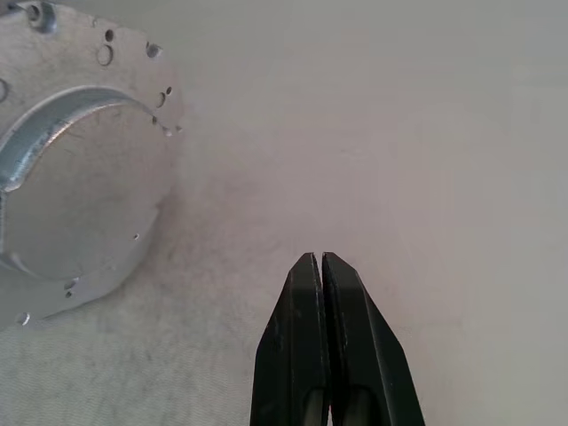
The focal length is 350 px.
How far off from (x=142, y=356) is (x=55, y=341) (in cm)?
3.6

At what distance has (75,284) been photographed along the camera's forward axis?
126 millimetres

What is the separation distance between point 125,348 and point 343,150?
0.162 meters

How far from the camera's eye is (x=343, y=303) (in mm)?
75

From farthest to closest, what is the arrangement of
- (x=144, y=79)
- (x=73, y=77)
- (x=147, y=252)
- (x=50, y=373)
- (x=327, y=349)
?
(x=147, y=252)
(x=50, y=373)
(x=144, y=79)
(x=73, y=77)
(x=327, y=349)

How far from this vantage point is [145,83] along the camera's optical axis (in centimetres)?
11.7

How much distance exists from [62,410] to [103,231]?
7.6 centimetres

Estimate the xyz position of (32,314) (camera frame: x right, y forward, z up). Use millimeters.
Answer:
(-84, 118, -34)

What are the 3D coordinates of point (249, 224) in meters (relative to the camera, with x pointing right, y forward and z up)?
(-0.016, 0.187, -0.006)

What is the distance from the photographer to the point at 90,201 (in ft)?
0.354

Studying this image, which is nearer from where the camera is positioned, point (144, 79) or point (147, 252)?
point (144, 79)

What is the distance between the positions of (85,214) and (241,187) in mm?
98

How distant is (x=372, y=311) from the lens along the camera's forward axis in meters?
0.074

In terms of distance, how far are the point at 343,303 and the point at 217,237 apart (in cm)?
11.5

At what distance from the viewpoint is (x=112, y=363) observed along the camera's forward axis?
0.146 m

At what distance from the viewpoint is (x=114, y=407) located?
13.8cm

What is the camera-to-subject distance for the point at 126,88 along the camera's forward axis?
0.110m

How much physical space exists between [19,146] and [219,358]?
11.1 centimetres

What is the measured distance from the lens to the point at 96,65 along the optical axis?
100 millimetres

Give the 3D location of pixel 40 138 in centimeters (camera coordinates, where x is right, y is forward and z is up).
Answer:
(-6.1, 8.9, 1.9)

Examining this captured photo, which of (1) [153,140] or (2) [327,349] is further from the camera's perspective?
(1) [153,140]

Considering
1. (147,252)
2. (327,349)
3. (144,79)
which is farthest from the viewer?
(147,252)
